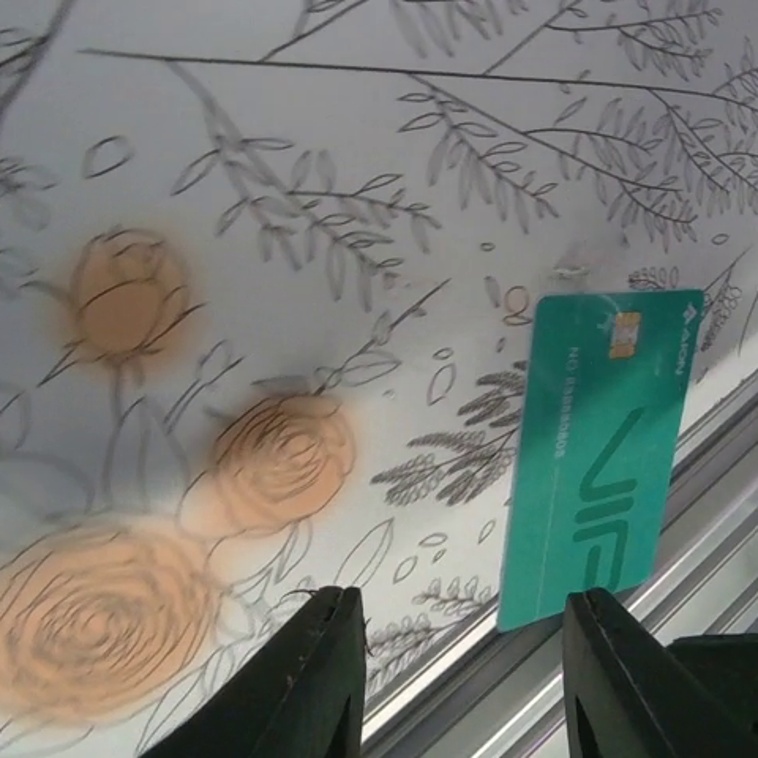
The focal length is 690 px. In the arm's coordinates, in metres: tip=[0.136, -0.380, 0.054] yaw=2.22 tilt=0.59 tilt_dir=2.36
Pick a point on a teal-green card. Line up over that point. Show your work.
Teal-green card: pixel (616, 340)
Spot straight below the gripper: (332, 486)
Error right in the image ≈ 0.073 m
Error up in the image ≈ 0.016 m
Image right, in the arm's axes = (cos(yaw), sin(yaw)) = (cos(2.22), sin(2.22)) = (-0.605, 0.797)
Image up, in the arm's axes = (-sin(yaw), cos(yaw)) = (-0.797, -0.605)
Move = error right × image right + error up × image up = 0.073 × (-0.605, 0.797) + 0.016 × (-0.797, -0.605) = (-0.057, 0.049) m
Goal = tip + move = (0.136, -0.380) + (-0.057, 0.049) = (0.079, -0.331) m
Distance to move = √((-0.057)² + 0.049²) = 0.075 m
Already lined up (within 0.02 m)? 0.075 ≥ 0.02, so no
